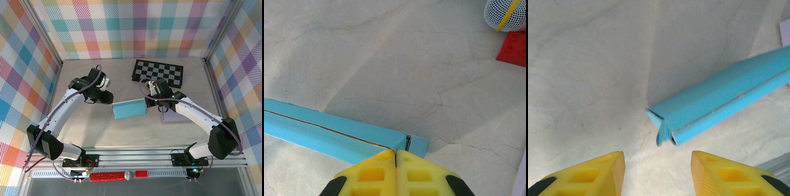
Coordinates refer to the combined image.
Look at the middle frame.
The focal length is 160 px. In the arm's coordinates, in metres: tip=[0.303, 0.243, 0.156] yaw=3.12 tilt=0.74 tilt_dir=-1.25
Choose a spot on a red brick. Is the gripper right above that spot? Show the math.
Red brick: pixel (513, 49)
Spot straight below the gripper: (423, 146)
Error right in the image ≈ 0.116 m
Error up in the image ≈ 0.115 m
Image right, in the arm's axes = (cos(yaw), sin(yaw)) = (cos(3.12), sin(3.12)) = (-1.000, 0.022)
Image up, in the arm's axes = (-sin(yaw), cos(yaw)) = (-0.022, -1.000)
Move = error right * image right + error up * image up = 0.116 * (-1.000, 0.022) + 0.115 * (-0.022, -1.000) = (-0.119, -0.112) m
New position = tip + move = (0.303, 0.243) + (-0.119, -0.112) = (0.184, 0.131) m
Length of the move = sqrt((-0.119)^2 + (-0.112)^2) = 0.163 m
Lined up (within 0.02 m)? 0.163 >= 0.02, so no
